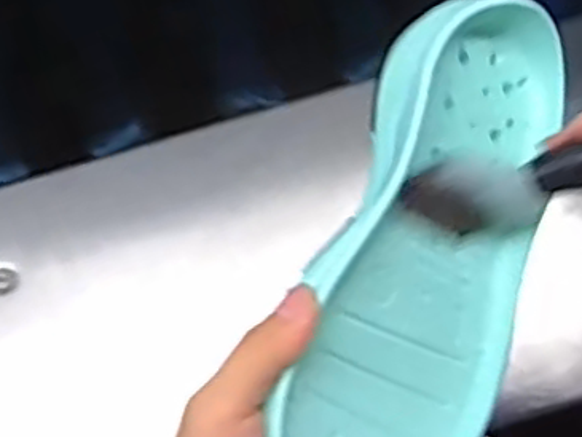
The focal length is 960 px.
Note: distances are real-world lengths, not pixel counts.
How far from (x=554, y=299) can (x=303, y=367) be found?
0.995 ft

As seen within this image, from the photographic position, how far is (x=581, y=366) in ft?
1.905

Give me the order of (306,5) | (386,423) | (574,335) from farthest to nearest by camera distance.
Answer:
(306,5)
(574,335)
(386,423)

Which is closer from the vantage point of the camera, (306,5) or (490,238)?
(490,238)

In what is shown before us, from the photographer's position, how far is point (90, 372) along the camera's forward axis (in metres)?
0.600

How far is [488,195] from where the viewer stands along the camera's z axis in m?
0.351

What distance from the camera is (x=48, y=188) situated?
2.107 ft

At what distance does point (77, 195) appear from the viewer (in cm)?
63.5

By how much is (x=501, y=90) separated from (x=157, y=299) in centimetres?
29.5

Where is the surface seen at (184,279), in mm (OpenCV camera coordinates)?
(-67, 39, 609)

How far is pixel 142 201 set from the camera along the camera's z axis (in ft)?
2.062

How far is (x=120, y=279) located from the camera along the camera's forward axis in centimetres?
61.3

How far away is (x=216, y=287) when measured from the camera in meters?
0.605

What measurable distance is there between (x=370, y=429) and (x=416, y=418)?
0.020 metres

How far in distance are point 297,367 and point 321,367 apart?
14 mm

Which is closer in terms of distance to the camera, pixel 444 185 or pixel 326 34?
pixel 444 185

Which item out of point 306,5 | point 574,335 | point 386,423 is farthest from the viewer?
point 306,5

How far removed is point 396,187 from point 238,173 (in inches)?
11.20

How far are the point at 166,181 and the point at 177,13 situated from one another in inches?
6.61

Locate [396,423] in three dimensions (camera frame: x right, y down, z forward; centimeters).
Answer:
(3.8, 7.3, 34.3)

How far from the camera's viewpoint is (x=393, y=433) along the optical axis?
342 mm

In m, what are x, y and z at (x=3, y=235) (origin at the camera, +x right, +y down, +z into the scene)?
(-0.187, 0.011, 0.634)
